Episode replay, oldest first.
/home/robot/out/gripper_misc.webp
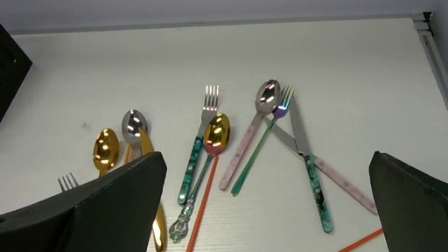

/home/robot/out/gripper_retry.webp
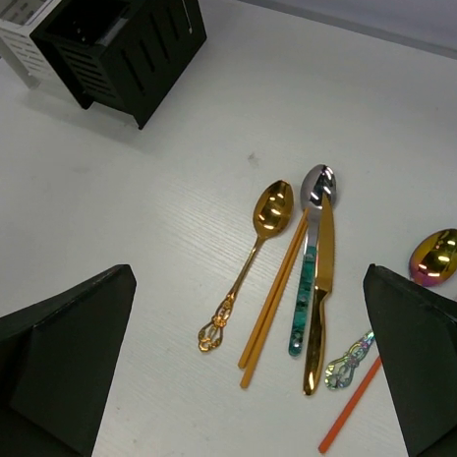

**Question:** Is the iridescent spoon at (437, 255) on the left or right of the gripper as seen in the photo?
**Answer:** Right.

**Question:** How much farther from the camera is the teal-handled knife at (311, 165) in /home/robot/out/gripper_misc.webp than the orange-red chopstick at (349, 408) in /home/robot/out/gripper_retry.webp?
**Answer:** 14.9 centimetres.

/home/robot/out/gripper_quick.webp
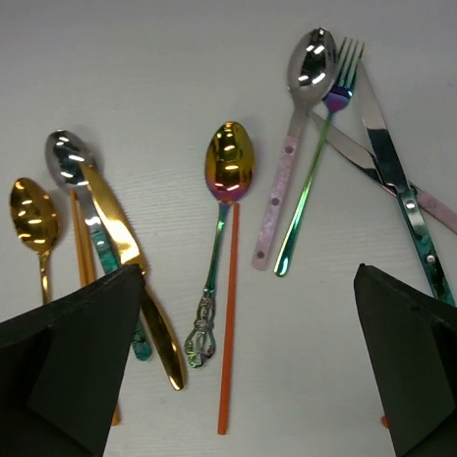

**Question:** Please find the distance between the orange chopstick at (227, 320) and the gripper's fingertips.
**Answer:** 18.1 centimetres.

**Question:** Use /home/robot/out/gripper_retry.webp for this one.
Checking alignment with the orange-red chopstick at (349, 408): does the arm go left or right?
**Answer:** Right.

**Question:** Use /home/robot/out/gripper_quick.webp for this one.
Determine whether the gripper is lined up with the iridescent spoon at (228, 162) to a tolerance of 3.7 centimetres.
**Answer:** No.

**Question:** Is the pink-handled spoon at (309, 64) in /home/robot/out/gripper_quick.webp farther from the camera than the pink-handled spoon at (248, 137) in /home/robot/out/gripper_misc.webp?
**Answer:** No.

